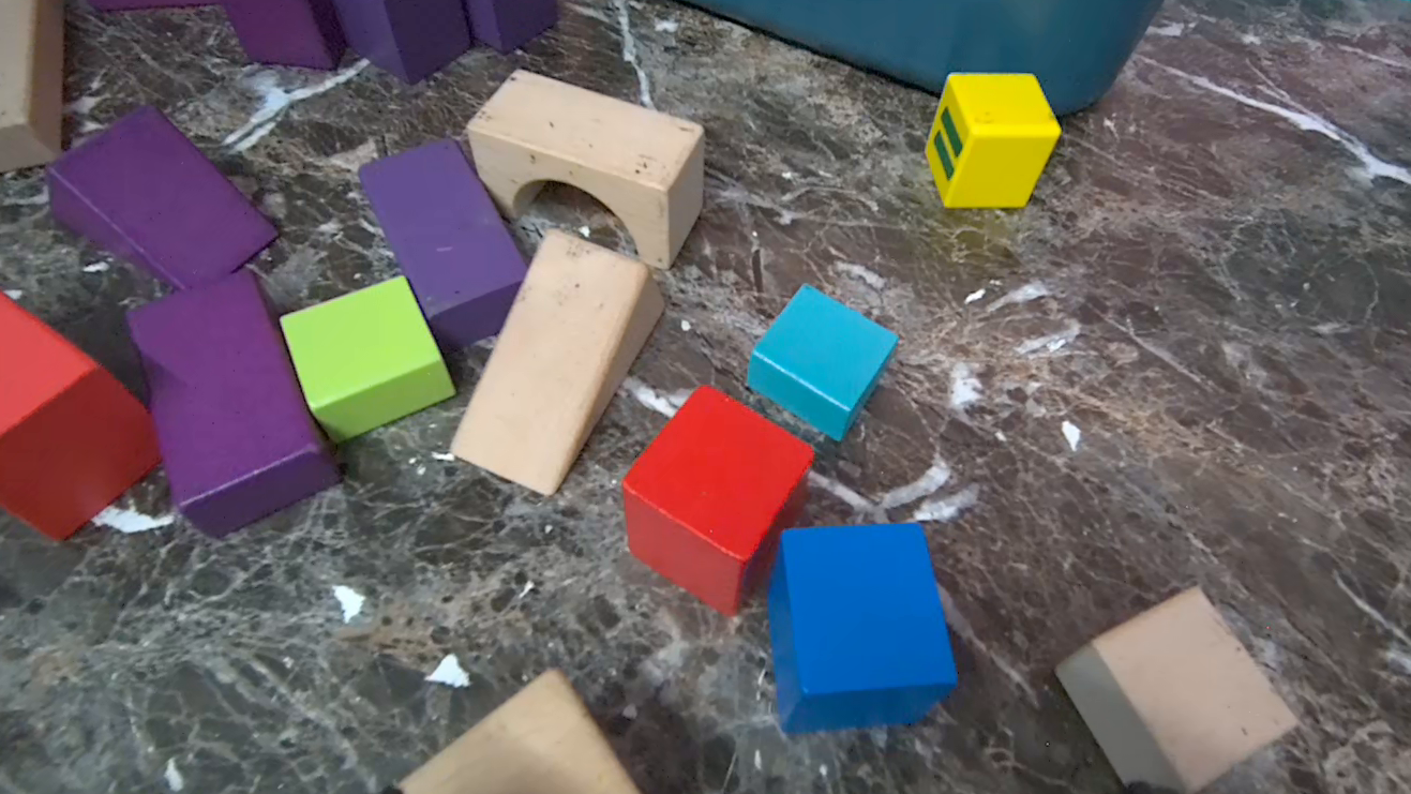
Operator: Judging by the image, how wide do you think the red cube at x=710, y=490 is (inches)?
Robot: About 1.2 inches
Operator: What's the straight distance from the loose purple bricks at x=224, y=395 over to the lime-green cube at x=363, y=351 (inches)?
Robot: About 1.2 inches
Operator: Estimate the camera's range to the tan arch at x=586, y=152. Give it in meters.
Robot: About 0.197 meters
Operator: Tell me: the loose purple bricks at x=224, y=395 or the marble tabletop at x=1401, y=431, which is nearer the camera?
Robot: The loose purple bricks
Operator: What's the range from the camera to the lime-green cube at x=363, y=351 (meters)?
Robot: About 0.174 meters
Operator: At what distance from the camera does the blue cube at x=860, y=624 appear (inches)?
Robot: About 5.2 inches
